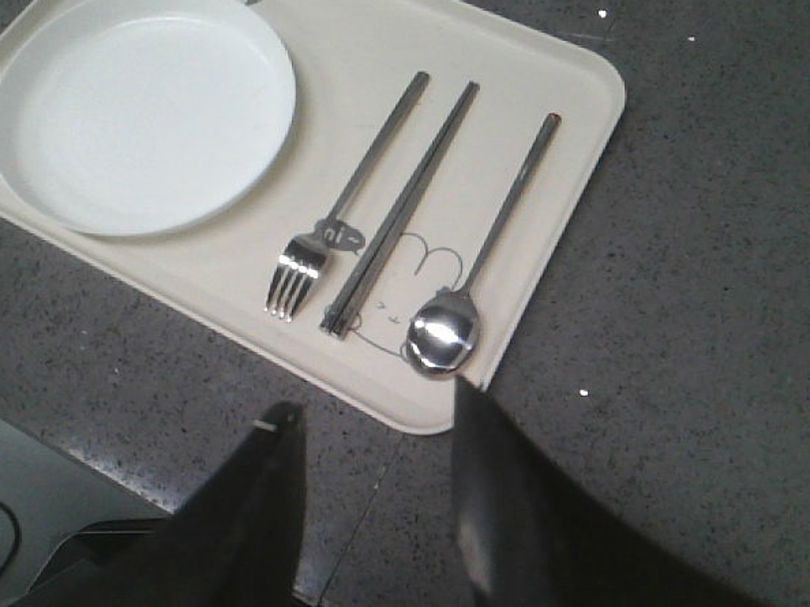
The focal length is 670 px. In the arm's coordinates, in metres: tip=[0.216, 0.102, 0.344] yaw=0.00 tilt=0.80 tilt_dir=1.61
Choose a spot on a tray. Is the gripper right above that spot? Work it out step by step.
Tray: pixel (360, 27)
Where the gripper would land: (407, 536)
Error right in the image ≈ -0.018 m
Error up in the image ≈ 0.312 m
Image right, in the arm's axes = (cos(yaw), sin(yaw)) = (cos(0.00), sin(0.00)) = (1.000, 0.000)
Image up, in the arm's axes = (-sin(yaw), cos(yaw)) = (0.000, 1.000)
Move = error right · image right + error up · image up = -0.018 · (1.000, 0.000) + 0.312 · (0.000, 1.000) = (-0.018, 0.312) m
Goal = tip + move = (0.216, 0.102) + (-0.018, 0.312) = (0.198, 0.414) m
Length of the move = √((-0.018)² + 0.312²) = 0.313 m
Lined up (within 0.02 m)? 0.313 ≥ 0.02, so no
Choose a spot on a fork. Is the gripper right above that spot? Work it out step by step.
Fork: pixel (302, 259)
Where the gripper would land: (407, 536)
Error right in the image ≈ -0.052 m
Error up in the image ≈ 0.140 m
Image right, in the arm's axes = (cos(yaw), sin(yaw)) = (cos(0.00), sin(0.00)) = (1.000, 0.000)
Image up, in the arm's axes = (-sin(yaw), cos(yaw)) = (0.000, 1.000)
Move = error right · image right + error up · image up = -0.052 · (1.000, 0.000) + 0.140 · (0.000, 1.000) = (-0.052, 0.140) m
Goal = tip + move = (0.216, 0.102) + (-0.052, 0.140) = (0.164, 0.242) m
Length of the move = √((-0.052)² + 0.140²) = 0.149 m
Lined up (within 0.02 m)? 0.149 ≥ 0.02, so no
